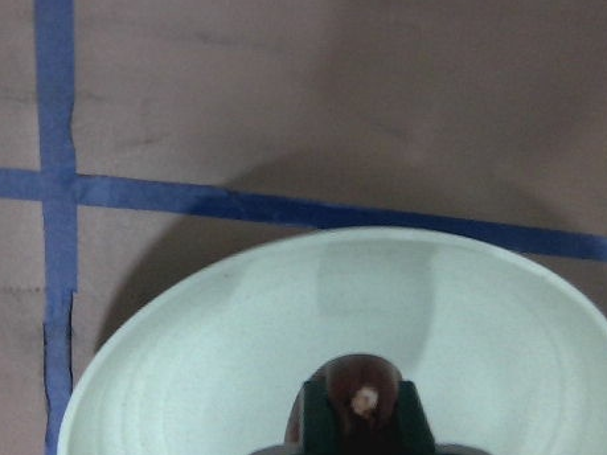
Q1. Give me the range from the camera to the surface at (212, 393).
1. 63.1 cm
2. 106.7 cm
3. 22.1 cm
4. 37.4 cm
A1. 3

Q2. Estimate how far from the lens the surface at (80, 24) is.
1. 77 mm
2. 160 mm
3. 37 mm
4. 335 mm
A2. 2

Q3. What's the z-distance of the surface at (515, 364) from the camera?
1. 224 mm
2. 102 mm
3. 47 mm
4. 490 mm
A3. 1

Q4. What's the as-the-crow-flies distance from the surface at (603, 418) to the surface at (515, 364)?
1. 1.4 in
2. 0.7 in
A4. 1

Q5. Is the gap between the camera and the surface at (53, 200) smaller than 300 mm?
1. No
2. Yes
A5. 2

